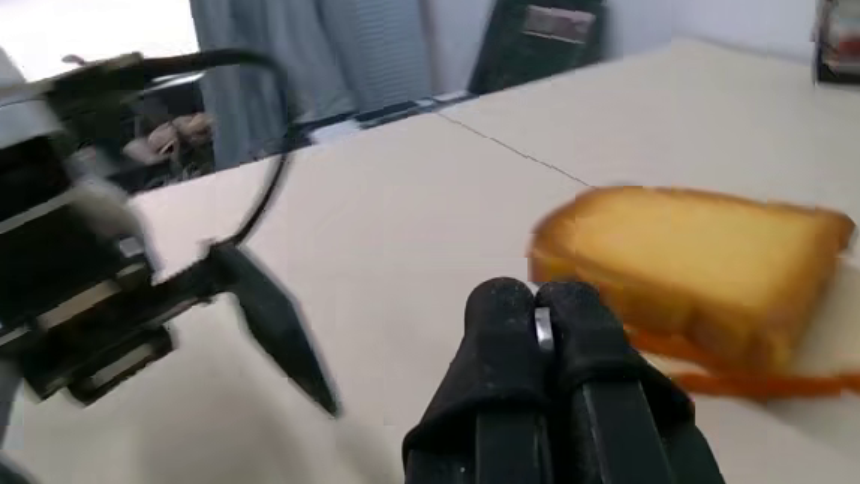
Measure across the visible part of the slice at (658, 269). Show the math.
Physical size: about 12.7 cm
Endpoints: (531, 251), (820, 293)
Apparent size = sqrt((820 - 531)^2 + (293 - 251)^2) = 292 px
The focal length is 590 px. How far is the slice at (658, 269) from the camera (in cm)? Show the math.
Distance from the camera = focal length * physical size / apparent size = 590 * 12.7 / 292 = 25.7 cm
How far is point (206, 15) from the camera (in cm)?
121.3
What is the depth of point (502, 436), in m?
0.061
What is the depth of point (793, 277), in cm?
24.4
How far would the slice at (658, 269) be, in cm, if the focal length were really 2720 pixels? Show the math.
Distance from the camera = focal length * physical size / apparent size = 2720 * 12.7 / 292 = 118.3 cm
